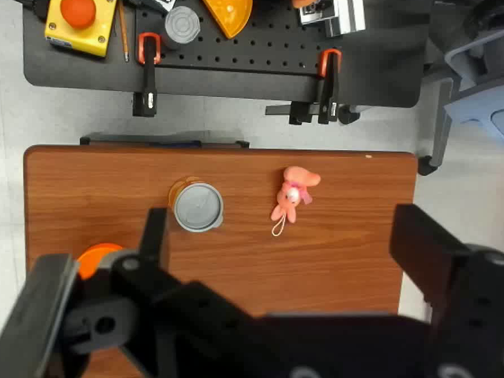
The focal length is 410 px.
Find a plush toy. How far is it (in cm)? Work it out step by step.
Position in the image: (299, 177)
Edge pixels: (277, 235), (305, 169)
Size in the image = sqrt((305 - 277)^2 + (235 - 169)^2) = 72 px
Real size ≈ 10.9 cm
Distance = focal length * real size / size in the image = 410 * 10.9 / 72 = 62.1 cm
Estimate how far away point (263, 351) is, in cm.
7.6
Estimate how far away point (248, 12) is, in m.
0.552
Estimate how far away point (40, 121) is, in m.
1.171
